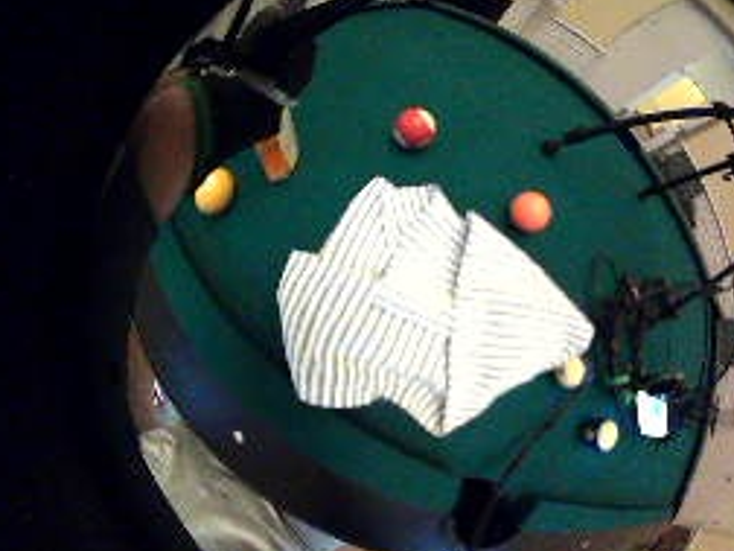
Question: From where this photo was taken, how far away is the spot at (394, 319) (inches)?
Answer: 8.4 in

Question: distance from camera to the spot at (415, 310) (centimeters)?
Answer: 21.2 cm

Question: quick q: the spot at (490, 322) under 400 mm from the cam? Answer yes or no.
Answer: Yes

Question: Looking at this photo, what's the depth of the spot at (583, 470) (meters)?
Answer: 0.153 m

